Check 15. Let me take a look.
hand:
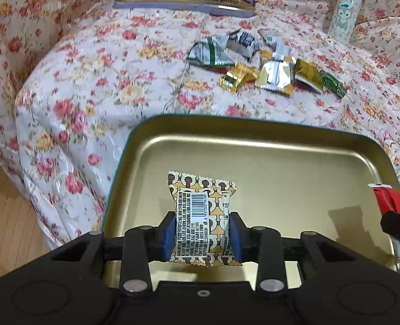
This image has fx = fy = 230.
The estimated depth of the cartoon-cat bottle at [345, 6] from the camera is 16 inches.
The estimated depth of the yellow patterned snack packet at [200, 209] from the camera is 6 inches.
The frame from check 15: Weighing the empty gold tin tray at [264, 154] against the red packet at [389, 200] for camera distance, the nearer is the red packet.
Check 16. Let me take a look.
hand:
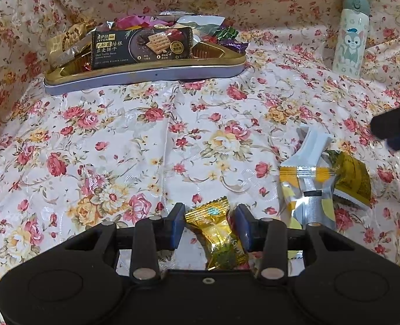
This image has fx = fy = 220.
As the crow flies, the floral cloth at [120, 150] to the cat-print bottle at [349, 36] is 18 inches.
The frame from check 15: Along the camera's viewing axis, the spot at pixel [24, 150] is 10 inches out.
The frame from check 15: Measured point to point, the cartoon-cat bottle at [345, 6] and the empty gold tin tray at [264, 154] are 20 inches apart.
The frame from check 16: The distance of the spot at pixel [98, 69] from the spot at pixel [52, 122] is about 4 inches.
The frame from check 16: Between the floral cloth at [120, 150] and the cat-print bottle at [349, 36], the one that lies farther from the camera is the cat-print bottle.
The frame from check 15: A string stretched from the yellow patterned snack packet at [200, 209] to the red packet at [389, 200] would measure 6 inches.
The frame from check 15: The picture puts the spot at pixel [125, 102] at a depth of 10 inches.
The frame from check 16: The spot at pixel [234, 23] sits 15 inches from the camera.
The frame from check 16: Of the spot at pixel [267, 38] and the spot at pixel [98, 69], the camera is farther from the spot at pixel [267, 38].
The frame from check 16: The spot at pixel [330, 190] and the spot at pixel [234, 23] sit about 16 inches from each other.
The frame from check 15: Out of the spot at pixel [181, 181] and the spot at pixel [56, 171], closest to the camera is the spot at pixel [181, 181].
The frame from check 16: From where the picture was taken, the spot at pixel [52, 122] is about 9 inches away.
